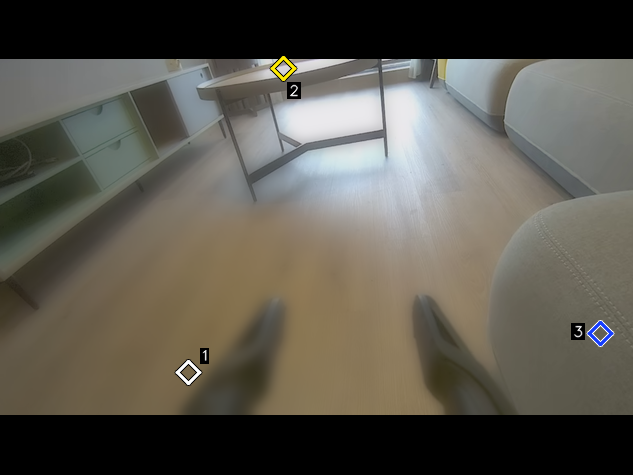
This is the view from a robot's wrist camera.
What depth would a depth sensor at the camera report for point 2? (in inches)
57.5 inches.
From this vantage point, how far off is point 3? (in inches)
9.9 inches.
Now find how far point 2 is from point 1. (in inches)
50.5 inches.
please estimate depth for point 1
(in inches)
29.7 inches.
